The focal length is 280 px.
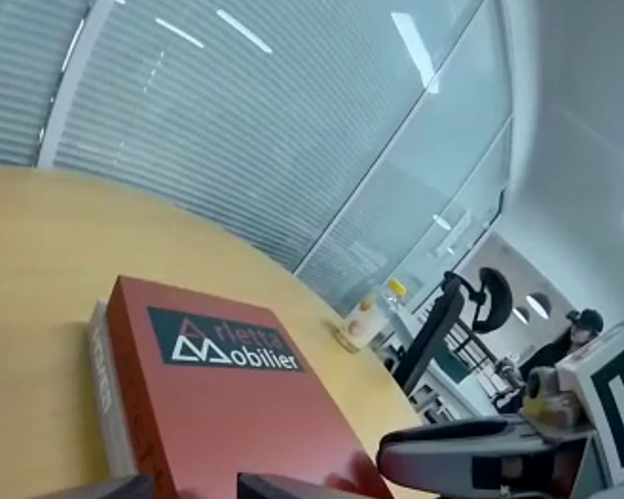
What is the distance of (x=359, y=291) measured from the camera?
6.949 ft

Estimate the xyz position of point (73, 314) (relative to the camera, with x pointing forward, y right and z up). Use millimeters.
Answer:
(198, -215, -48)

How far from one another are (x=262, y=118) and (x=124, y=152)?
0.40 m

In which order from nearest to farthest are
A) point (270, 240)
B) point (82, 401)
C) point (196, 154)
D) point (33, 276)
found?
1. point (82, 401)
2. point (33, 276)
3. point (196, 154)
4. point (270, 240)

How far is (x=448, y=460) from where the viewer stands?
0.14 m

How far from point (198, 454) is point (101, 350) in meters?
0.11

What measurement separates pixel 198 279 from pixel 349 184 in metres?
0.98

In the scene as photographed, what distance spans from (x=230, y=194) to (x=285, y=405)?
80.5cm

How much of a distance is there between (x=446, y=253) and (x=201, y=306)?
3.20 meters

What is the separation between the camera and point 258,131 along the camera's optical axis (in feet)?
2.79

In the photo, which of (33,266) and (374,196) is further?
(374,196)

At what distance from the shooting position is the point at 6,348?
0.396ft

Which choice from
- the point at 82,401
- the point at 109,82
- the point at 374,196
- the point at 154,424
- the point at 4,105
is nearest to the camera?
the point at 154,424

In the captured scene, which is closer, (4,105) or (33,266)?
(33,266)

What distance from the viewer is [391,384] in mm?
625

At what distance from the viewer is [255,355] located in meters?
0.20

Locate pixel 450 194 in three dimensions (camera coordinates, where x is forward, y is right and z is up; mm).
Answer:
(2155, 969, 405)

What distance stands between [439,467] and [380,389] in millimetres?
436

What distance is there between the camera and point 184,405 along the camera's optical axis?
122mm

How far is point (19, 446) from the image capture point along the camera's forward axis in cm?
7.8

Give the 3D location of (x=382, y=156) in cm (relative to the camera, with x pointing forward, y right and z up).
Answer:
(132.4, 30.4, 39.5)

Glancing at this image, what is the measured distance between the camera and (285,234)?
46.91 inches
